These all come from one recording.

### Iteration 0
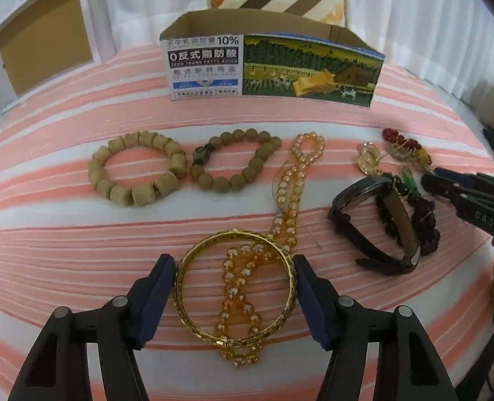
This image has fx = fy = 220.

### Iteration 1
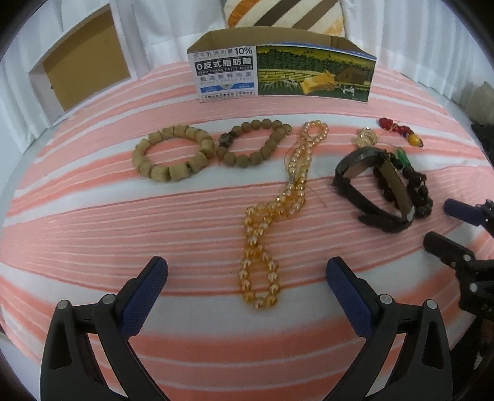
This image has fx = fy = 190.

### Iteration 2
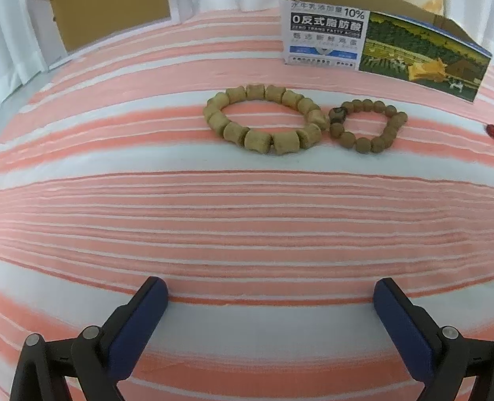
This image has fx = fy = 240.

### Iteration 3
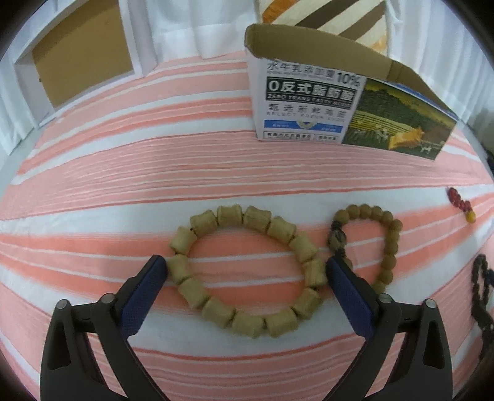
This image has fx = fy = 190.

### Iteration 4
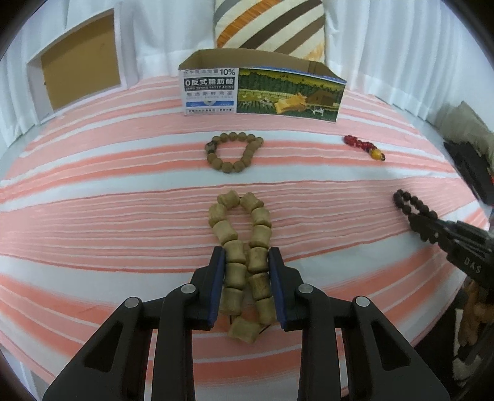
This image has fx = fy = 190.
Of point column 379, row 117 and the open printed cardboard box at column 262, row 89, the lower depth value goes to the open printed cardboard box at column 262, row 89.
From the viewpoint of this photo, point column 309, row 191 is 18.1 cm away.
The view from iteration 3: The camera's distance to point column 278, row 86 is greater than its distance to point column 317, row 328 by 3.6 cm.
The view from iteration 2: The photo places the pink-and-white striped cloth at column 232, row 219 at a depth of 13.3 cm.
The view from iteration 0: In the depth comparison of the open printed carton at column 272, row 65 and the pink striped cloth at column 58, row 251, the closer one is the pink striped cloth.
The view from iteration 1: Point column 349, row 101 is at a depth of 23.4 cm.
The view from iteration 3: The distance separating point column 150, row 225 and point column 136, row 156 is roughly 8.5 cm.
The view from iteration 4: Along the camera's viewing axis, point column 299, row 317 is 6.3 cm out.
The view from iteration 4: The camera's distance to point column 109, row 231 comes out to 13.4 cm.
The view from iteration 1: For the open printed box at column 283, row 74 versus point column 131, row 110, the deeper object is point column 131, row 110.
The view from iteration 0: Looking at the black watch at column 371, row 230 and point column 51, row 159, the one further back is point column 51, row 159.
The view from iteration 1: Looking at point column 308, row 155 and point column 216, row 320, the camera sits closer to point column 216, row 320.
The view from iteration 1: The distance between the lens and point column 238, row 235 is 12.7 cm.
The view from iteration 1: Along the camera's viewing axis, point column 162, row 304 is 10.1 cm out.
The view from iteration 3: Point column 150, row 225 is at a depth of 12.5 cm.
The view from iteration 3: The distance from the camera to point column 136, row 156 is 16.4 cm.
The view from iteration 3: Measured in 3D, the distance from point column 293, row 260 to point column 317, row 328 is 4.6 cm.
